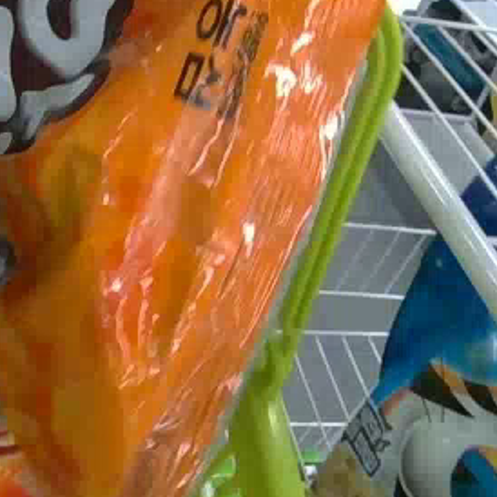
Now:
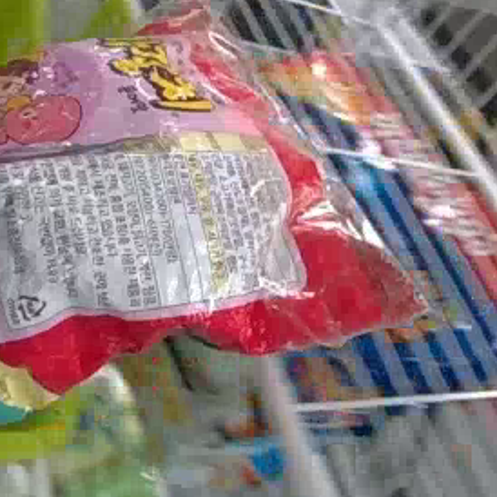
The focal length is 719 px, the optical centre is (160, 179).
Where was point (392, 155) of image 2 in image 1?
out of view
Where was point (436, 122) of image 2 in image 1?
out of view
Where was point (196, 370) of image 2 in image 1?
out of view
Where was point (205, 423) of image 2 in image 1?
out of view
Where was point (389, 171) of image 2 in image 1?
out of view
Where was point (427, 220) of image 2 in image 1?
out of view
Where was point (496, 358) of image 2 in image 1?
out of view
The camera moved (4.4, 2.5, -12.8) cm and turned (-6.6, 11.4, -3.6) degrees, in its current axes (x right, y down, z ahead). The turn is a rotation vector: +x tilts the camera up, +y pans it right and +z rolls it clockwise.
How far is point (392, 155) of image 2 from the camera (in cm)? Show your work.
In image 1: out of view, so can't triangulate
Estimated depth ≈ 50.4 cm
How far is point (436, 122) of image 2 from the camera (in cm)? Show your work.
In image 1: out of view, so can't triangulate
Estimated depth ≈ 54.1 cm
